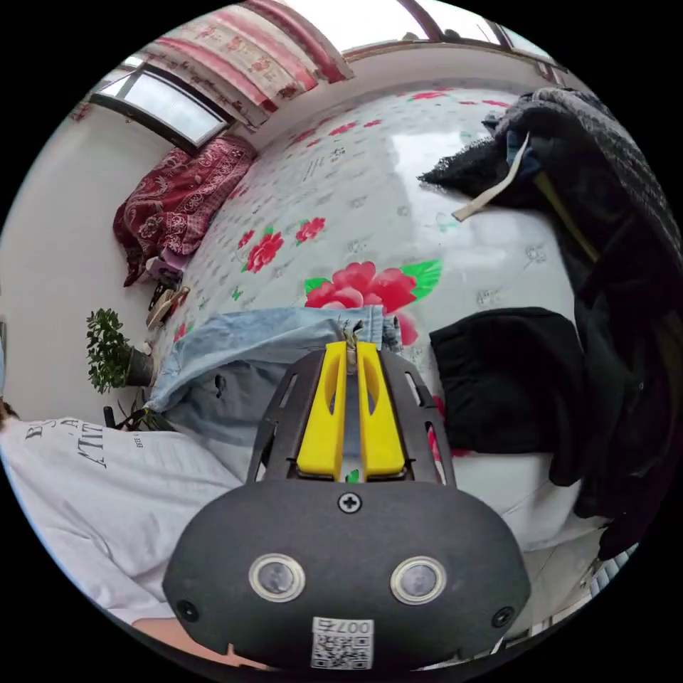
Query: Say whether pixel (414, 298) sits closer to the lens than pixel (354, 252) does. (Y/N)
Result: Y
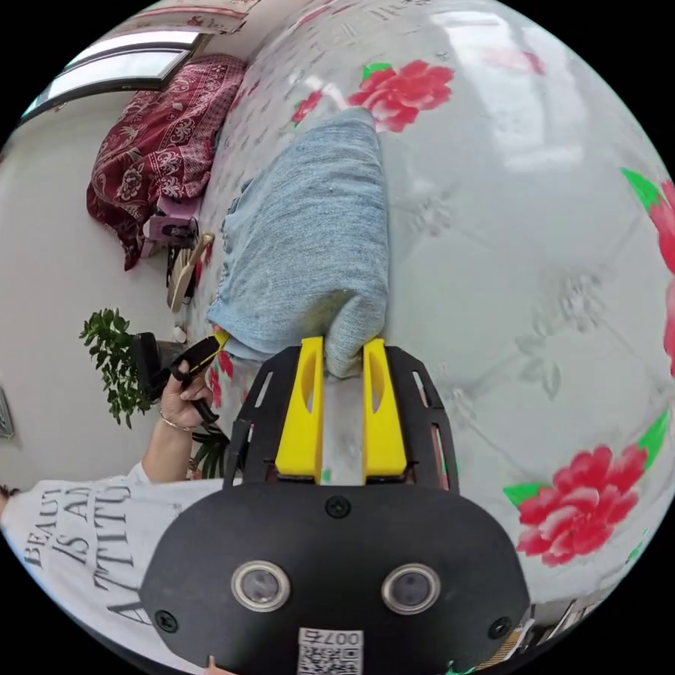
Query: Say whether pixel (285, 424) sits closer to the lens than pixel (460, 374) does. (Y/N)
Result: Y
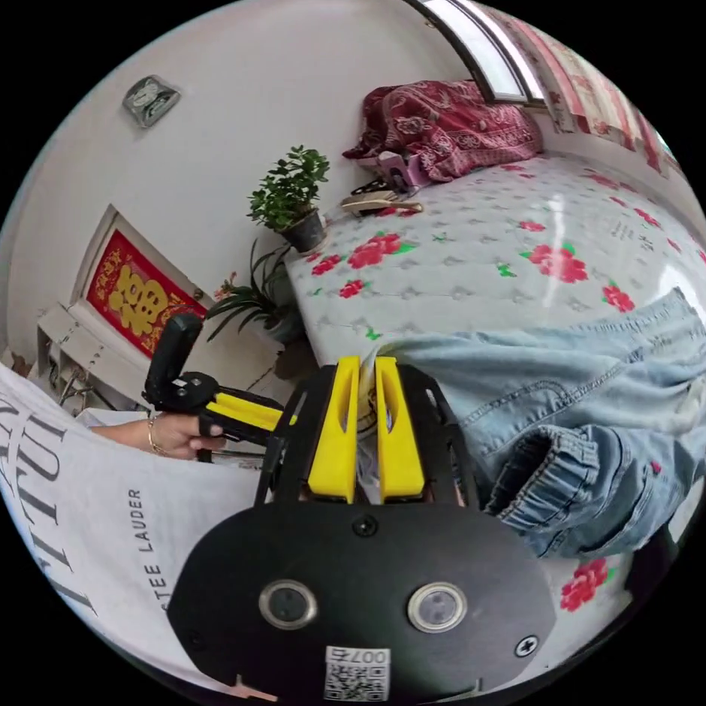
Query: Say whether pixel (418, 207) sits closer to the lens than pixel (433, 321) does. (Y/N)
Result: N
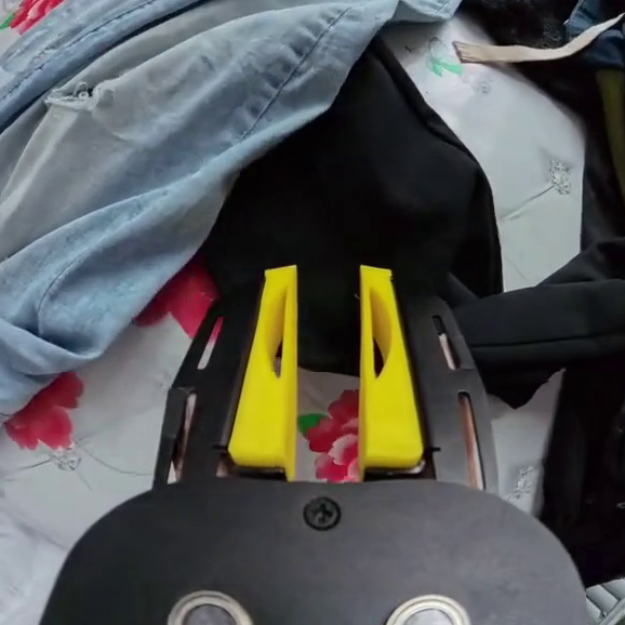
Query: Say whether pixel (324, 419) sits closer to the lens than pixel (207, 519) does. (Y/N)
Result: N
